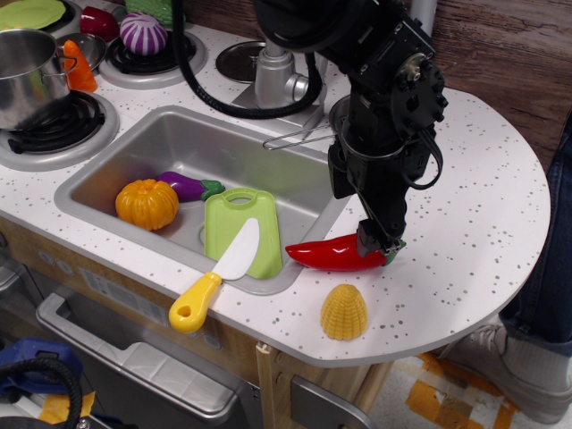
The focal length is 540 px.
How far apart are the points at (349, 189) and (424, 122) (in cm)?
13.1
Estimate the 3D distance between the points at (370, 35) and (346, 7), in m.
0.046
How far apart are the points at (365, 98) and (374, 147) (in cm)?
3.3
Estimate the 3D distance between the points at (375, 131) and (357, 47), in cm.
6.9
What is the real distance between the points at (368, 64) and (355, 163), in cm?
11.1
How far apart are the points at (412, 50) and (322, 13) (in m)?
0.073
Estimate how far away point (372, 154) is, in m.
0.317
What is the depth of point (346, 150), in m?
0.374
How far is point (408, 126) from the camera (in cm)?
29.8
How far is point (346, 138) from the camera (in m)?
0.323
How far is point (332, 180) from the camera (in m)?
0.415
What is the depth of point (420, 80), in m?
0.268
